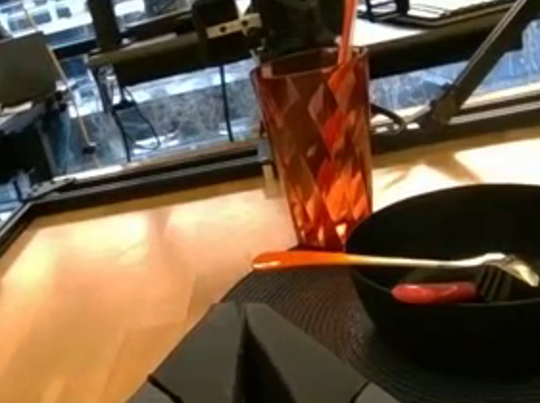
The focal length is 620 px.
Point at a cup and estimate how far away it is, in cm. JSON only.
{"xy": [312, 96], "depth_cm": 46.3}
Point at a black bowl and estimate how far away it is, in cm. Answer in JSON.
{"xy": [519, 336], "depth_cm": 32.0}
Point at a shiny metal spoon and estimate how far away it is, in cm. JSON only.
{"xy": [519, 267], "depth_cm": 36.1}
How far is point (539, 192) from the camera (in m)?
0.419
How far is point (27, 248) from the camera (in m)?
0.740
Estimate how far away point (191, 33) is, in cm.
108.9
